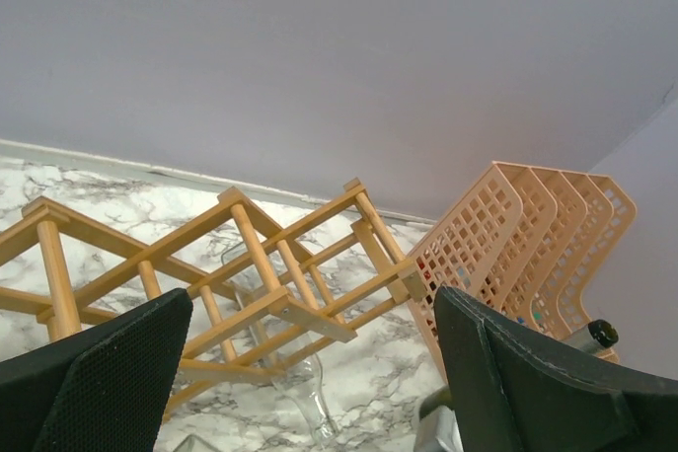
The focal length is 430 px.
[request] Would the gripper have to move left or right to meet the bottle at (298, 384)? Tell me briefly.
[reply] Confirmed: left.
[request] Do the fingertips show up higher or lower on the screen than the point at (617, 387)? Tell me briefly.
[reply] In the 2D image, the fingertips appear higher than the point at (617, 387).
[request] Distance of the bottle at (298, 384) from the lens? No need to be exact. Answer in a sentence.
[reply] It's about 56 cm away.
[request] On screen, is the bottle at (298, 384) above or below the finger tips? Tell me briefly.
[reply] The bottle at (298, 384) appears below the finger tips in the camera image.
